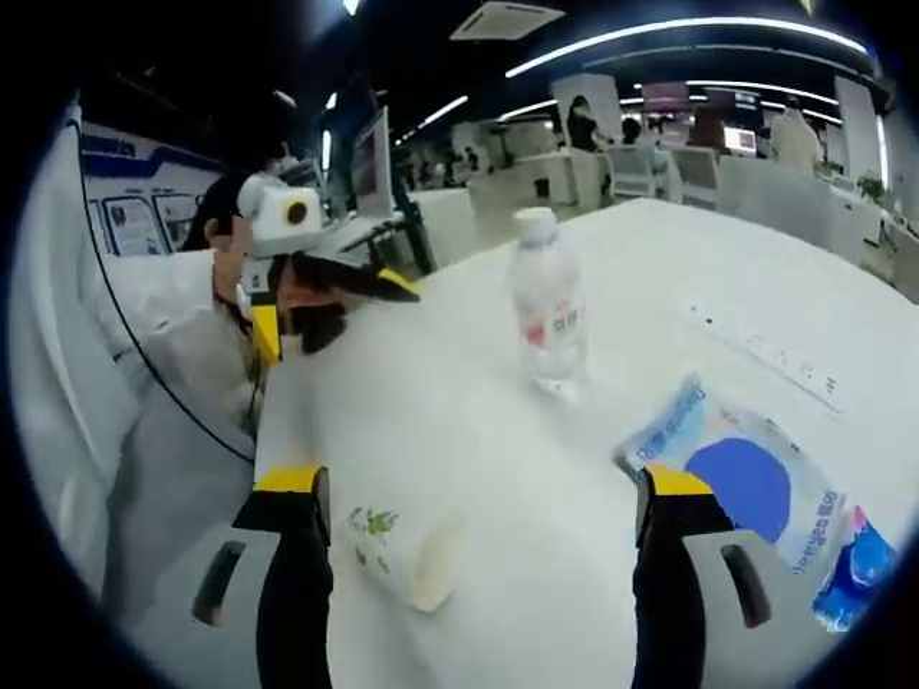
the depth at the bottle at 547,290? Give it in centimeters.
22.9 cm
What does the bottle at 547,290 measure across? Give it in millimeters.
56 mm
